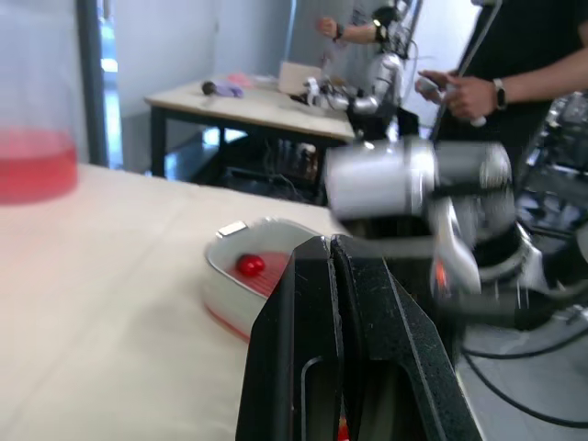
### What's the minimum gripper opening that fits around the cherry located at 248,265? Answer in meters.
approx. 0.034 m

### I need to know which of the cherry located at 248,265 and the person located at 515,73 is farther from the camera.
the person

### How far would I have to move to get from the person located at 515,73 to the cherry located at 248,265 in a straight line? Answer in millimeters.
approx. 894 mm

